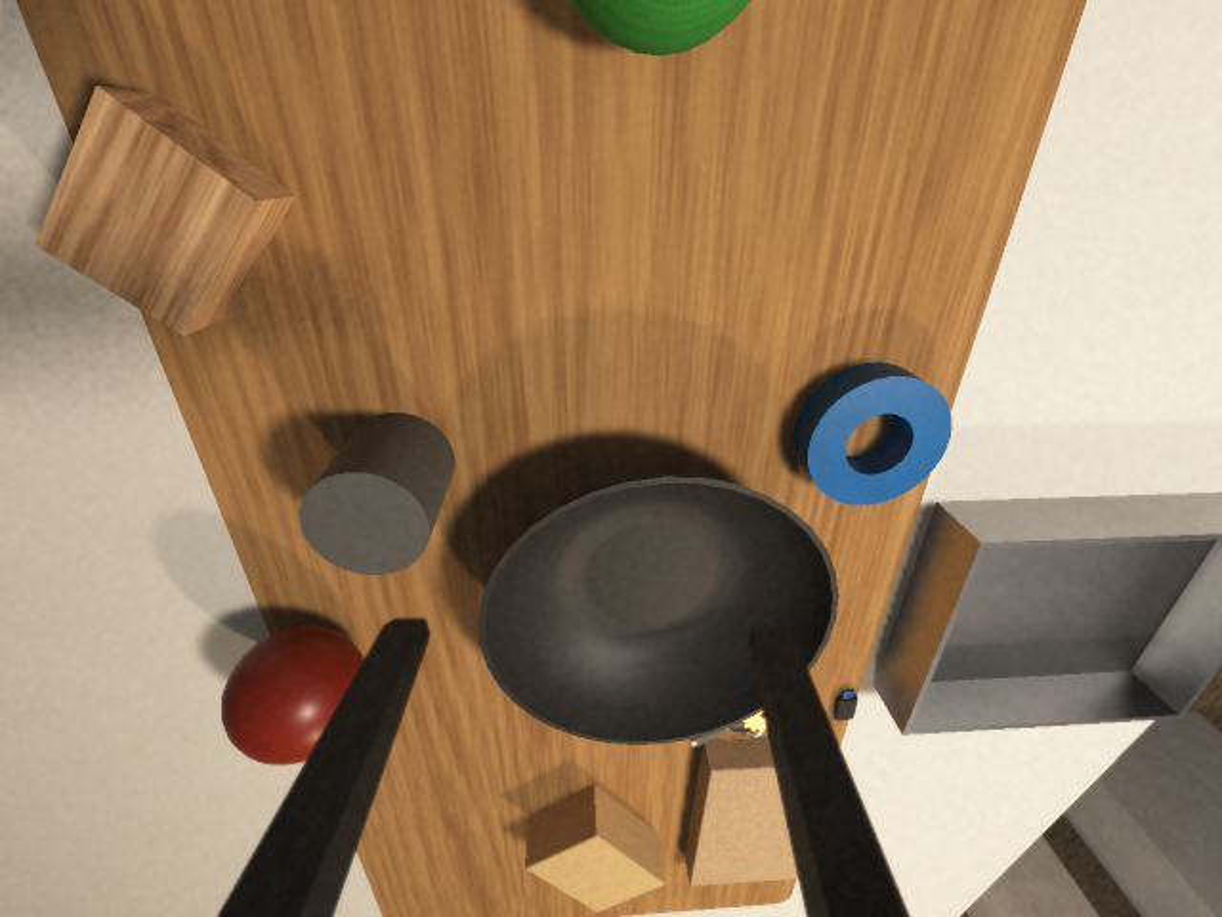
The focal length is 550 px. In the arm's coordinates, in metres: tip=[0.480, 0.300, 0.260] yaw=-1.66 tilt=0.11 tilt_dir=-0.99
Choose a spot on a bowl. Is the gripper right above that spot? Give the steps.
Bowl: at (652, 608)
Spot straight below the gripper: (575, 331)
Error right in the picture ≈ 0.039 m
Error up in the picture ≈ -0.160 m
Picture right, in the arm's axes = (cos(yaw), sin(yaw)) = (cos(-1.66), sin(-1.66)) = (-0.089, -0.996)
Picture up, in the arm's axes = (-sin(yaw), cos(yaw)) = (0.996, -0.089)
Move = error right * picture right + error up * picture up = 0.039 * (-0.089, -0.996) + (-0.160) * (0.996, -0.089) = (-0.163, -0.025) m
Target = tip + move = (0.480, 0.300) + (-0.163, -0.025) = (0.317, 0.275) m
Length of the move = sqrt((-0.163)^2 + (-0.025)^2) = 0.165 m
Lined up (within 0.02 m)? 0.165 >= 0.02, so no
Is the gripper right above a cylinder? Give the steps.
Cylinder: at (380, 495)
Spot straight below the gripper: (575, 331)
Error right in the picture ≈ -0.076 m
Error up in the picture ≈ -0.046 m
Picture right, in the arm's axes = (cos(yaw), sin(yaw)) = (cos(-1.66), sin(-1.66)) = (-0.089, -0.996)
Picture up, in the arm's axes = (-sin(yaw), cos(yaw)) = (0.996, -0.089)
Move = error right * picture right + error up * picture up = -0.076 * (-0.089, -0.996) + (-0.046) * (0.996, -0.089) = (-0.039, 0.080) m
Target = tip + move = (0.480, 0.300) + (-0.039, 0.080) = (0.441, 0.380) m
Length of the move = sqrt((-0.039)^2 + 0.080^2) = 0.089 m
Lined up (within 0.02 m)? 0.089 >= 0.02, so no
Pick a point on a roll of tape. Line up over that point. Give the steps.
Roll of tape: at (892, 455)
Spot straight below the gripper: (575, 331)
Error right in the picture ≈ 0.153 m
Error up in the picture ≈ -0.060 m
Picture right, in the arm's axes = (cos(yaw), sin(yaw)) = (cos(-1.66), sin(-1.66)) = (-0.089, -0.996)
Picture up, in the arm's axes = (-sin(yaw), cos(yaw)) = (0.996, -0.089)
Move = error right * picture right + error up * picture up = 0.153 * (-0.089, -0.996) + (-0.060) * (0.996, -0.089) = (-0.073, -0.147) m
Target = tip + move = (0.480, 0.300) + (-0.073, -0.147) = (0.407, 0.153) m
Length of the move = sqrt((-0.073)^2 + (-0.147)^2) = 0.164 m
Lined up to begin with (within 0.02 m)? 0.164 >= 0.02, so no
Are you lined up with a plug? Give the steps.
Plug: at (844, 705)
Spot straight below the gripper: (575, 331)
Error right in the picture ≈ 0.173 m
Error up in the picture ≈ -0.254 m
Picture right, in the arm's axes = (cos(yaw), sin(yaw)) = (cos(-1.66), sin(-1.66)) = (-0.089, -0.996)
Picture up, in the arm's axes = (-sin(yaw), cos(yaw)) = (0.996, -0.089)
Move = error right * picture right + error up * picture up = 0.173 * (-0.089, -0.996) + (-0.254) * (0.996, -0.089) = (-0.268, -0.150) m
Target = tip + move = (0.480, 0.300) + (-0.268, -0.150) = (0.212, 0.150) m
Length of the move = sqrt((-0.268)^2 + (-0.150)^2) = 0.307 m
Lined up (within 0.02 m)? 0.307 >= 0.02, so no
